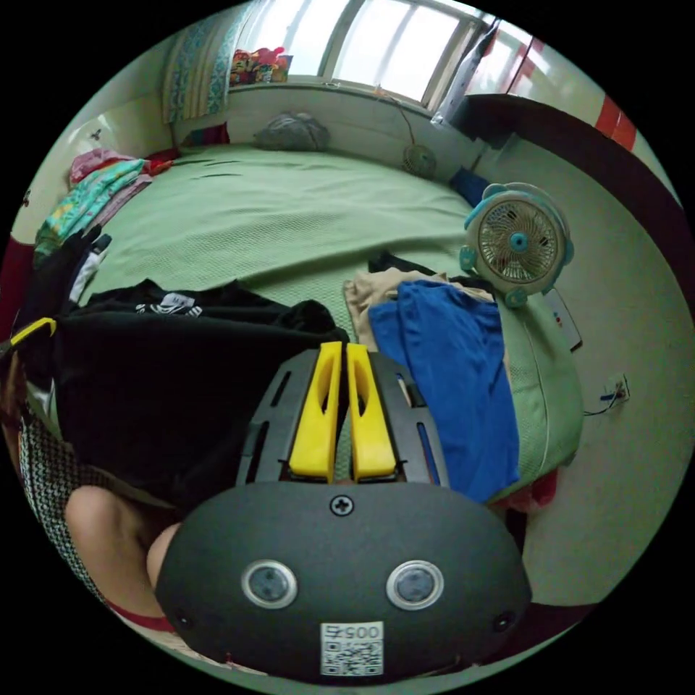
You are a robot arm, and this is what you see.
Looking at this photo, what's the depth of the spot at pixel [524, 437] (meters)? ~0.285 m
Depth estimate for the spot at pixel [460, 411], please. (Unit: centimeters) ~22.3 cm
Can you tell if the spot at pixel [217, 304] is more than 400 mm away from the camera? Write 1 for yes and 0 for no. 0
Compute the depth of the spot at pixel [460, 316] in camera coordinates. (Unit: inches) ~11.6 in
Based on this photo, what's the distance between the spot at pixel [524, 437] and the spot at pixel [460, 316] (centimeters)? ~27.9 cm
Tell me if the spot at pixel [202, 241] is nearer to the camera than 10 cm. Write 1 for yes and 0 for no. 0
